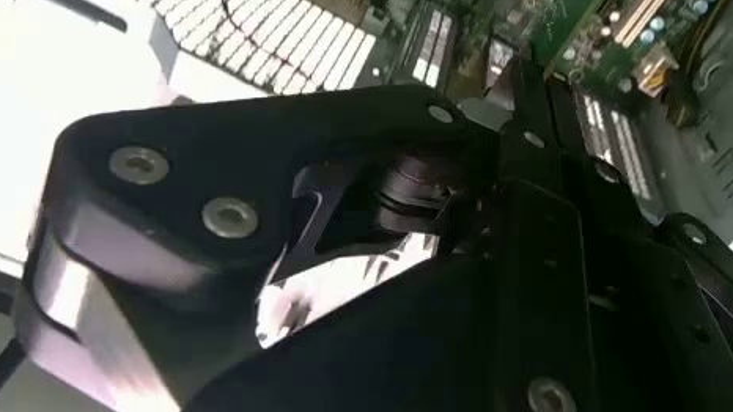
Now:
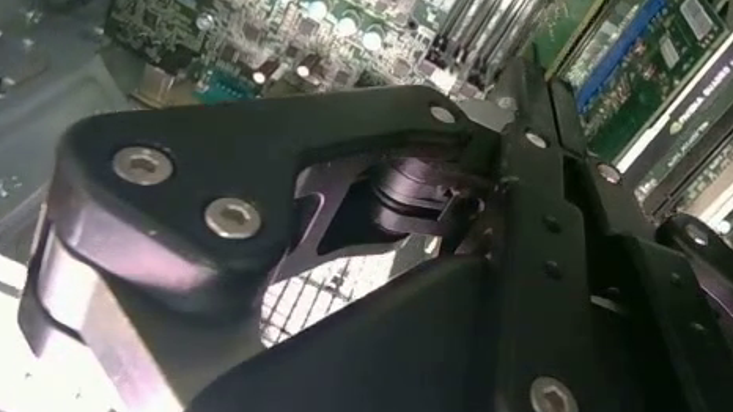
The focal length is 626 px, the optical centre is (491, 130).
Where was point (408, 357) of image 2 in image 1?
on the gripper
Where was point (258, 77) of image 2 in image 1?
out of view
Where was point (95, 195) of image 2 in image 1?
on the gripper
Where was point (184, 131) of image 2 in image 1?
on the gripper
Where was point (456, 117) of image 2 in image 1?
on the gripper
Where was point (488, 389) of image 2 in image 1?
on the gripper
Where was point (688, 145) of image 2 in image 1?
out of view
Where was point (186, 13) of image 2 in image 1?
out of view
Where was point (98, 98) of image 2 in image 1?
out of view
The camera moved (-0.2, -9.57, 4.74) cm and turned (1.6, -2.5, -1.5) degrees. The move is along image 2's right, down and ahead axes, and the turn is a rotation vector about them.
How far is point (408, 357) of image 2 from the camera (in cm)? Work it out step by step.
Match in image 1: it moves with the camera, so can't triangulate
Depth ~ 7.1 cm
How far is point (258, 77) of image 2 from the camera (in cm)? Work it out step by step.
Match in image 1: out of view, so can't triangulate
Depth ~ 28.4 cm
